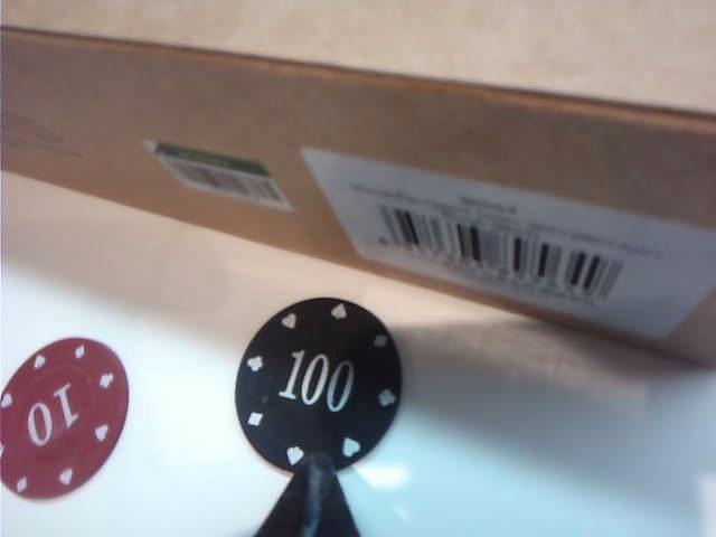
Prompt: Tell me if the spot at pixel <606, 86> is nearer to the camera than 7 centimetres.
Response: yes

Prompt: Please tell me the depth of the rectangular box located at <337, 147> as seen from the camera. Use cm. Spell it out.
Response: seven centimetres

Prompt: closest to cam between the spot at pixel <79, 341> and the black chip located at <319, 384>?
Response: the black chip located at <319, 384>

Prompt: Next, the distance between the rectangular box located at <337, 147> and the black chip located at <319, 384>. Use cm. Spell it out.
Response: six centimetres

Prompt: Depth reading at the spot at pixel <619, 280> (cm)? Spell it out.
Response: eight centimetres

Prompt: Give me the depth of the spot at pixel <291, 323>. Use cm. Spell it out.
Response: twelve centimetres

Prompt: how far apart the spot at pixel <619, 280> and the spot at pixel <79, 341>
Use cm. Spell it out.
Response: thirteen centimetres

